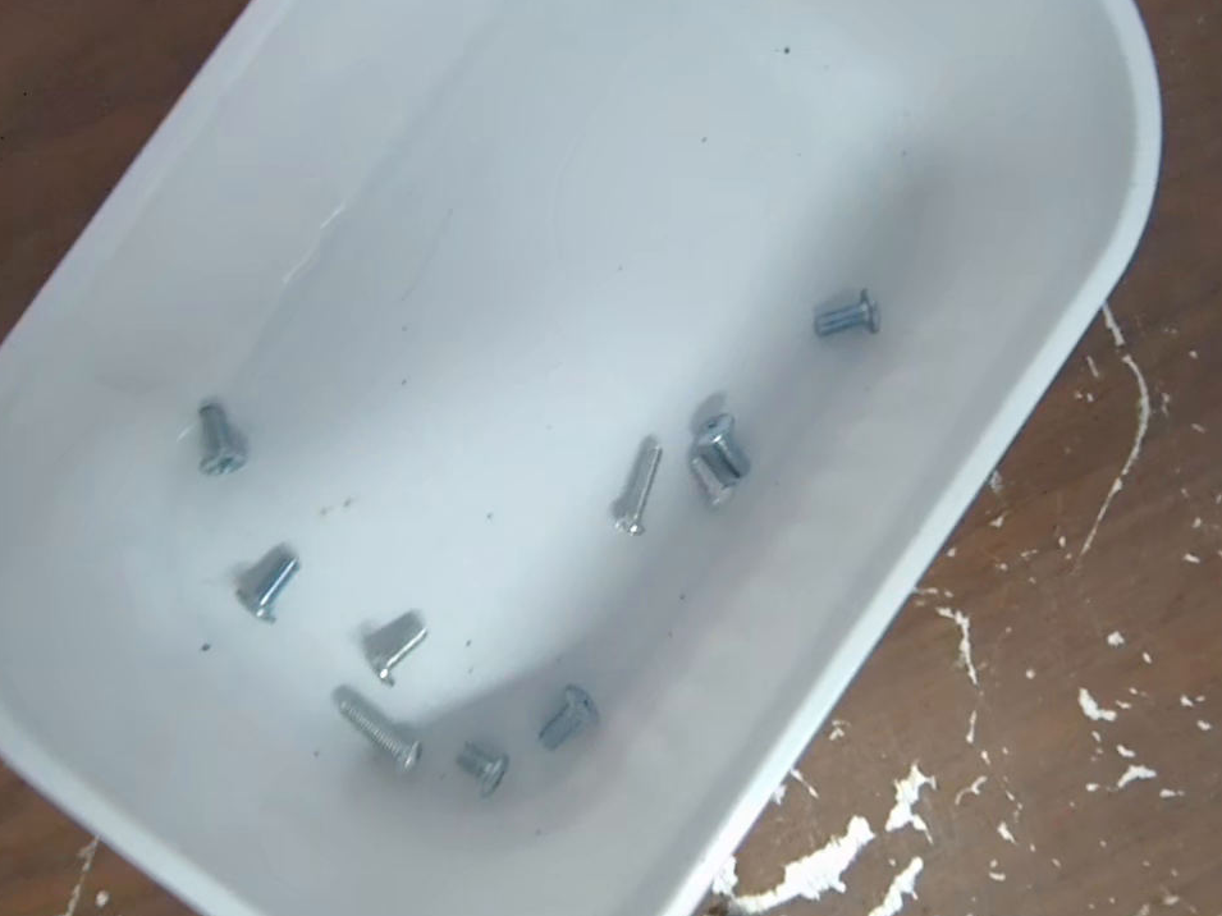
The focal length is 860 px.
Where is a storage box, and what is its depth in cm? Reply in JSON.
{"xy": [1139, 127], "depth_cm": 17.1}
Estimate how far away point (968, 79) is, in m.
0.204
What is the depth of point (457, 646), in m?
0.226
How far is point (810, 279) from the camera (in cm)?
23.1
